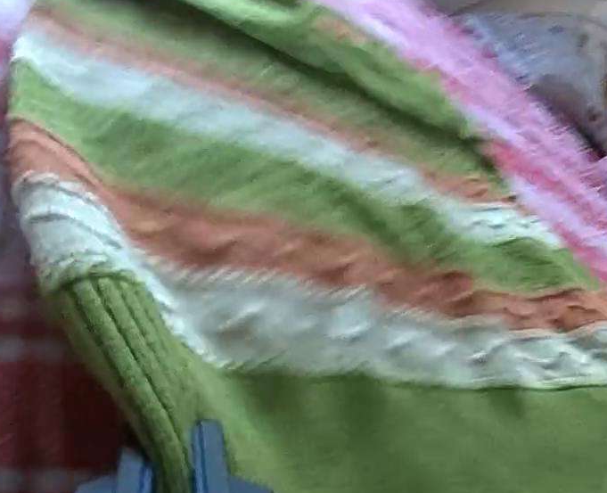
i need the depth for the small knitted sweater at (x=277, y=191)
Answer: 9.5 inches
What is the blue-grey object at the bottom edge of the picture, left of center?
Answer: It appears to be the two fingers of the gripper.
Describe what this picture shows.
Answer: A close-up, slightly blurry view of a green knitted garment with orange and white stripes and a ribbed section, with pink fuzzy fabric at the upper right, red checked cloth at the left, and blue-grey gripper fingers at the bottom.
Distance of the point at (x=582, y=53) from the lens?
Answer: 63.5 inches
